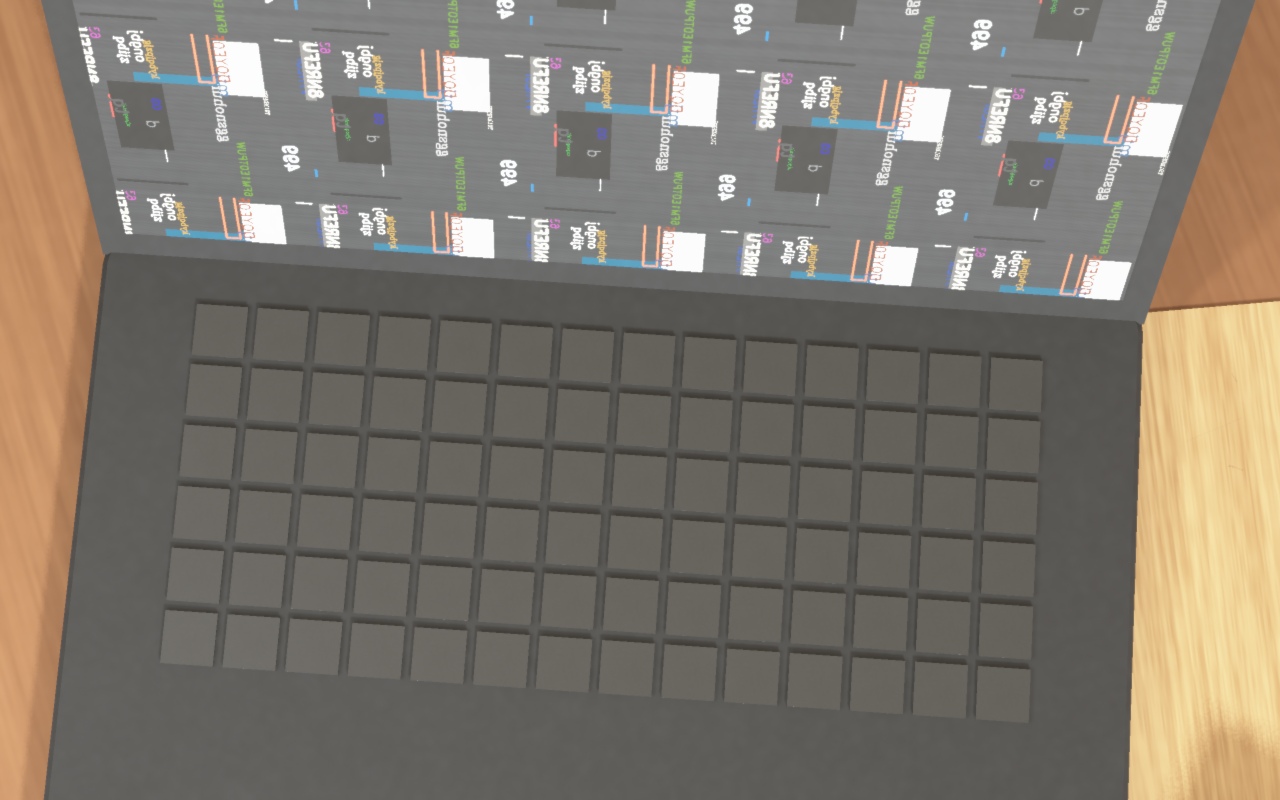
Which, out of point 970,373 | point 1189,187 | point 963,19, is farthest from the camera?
point 970,373

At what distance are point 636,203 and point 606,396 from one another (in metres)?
0.06

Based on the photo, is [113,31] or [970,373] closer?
[113,31]

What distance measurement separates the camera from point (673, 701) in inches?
24.59

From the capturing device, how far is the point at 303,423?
637 mm

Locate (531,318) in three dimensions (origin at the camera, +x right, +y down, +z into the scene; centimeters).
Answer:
(-3.4, -2.5, 64.3)

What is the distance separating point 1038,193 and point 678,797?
20.8cm

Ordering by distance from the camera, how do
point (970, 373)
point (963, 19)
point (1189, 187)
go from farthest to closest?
1. point (970, 373)
2. point (1189, 187)
3. point (963, 19)

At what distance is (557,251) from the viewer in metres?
0.63

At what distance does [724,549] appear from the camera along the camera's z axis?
24.87 inches

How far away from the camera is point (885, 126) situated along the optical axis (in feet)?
1.92

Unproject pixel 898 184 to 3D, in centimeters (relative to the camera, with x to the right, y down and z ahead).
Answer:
(7.5, -6.3, 60.2)

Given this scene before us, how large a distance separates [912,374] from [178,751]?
0.25 m

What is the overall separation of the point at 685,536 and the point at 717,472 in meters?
0.02

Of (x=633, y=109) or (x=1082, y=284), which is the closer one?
(x=633, y=109)

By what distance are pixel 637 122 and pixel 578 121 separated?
0.66 inches

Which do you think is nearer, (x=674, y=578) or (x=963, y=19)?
(x=963, y=19)

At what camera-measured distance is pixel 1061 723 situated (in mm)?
624

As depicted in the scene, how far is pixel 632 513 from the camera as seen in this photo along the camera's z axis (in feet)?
2.08

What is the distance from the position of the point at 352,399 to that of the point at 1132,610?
24.8 centimetres

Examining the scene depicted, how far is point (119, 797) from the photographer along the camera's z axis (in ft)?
2.04

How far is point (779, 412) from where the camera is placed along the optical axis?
0.64 metres

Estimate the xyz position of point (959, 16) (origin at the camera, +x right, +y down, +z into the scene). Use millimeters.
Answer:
(85, -102, 552)
